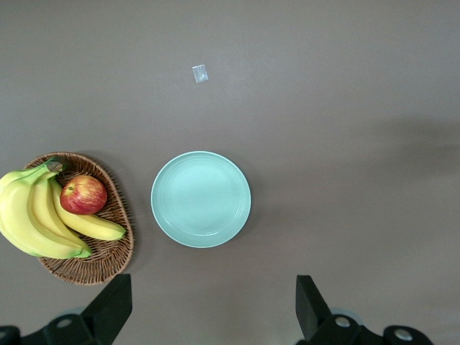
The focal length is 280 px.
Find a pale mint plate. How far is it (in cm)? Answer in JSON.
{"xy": [200, 190], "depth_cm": 56.8}
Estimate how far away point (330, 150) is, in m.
0.559
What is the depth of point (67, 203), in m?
0.497
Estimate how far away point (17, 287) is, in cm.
61.0
